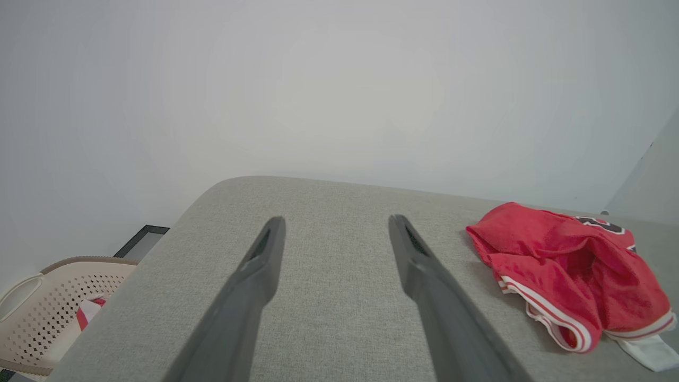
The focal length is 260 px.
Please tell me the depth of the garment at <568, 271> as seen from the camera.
roughly 11.1 inches
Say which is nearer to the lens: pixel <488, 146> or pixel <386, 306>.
pixel <386, 306>
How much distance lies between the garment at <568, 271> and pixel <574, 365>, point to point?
roughly 3.7 inches
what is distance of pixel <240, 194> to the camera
roughly 18.5 inches
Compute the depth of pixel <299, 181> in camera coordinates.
roughly 20.5 inches
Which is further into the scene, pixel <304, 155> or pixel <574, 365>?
pixel <304, 155>
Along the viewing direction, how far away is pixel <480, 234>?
roughly 14.0 inches
